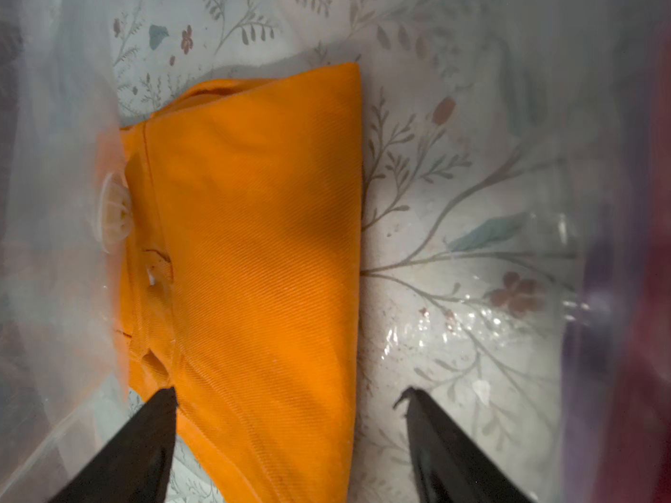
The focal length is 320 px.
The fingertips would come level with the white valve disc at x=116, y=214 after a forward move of 5.3 in.
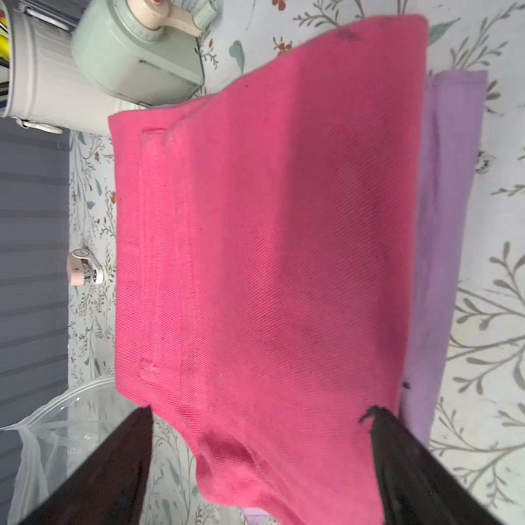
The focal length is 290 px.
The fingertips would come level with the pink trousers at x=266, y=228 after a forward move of 3.2 in.
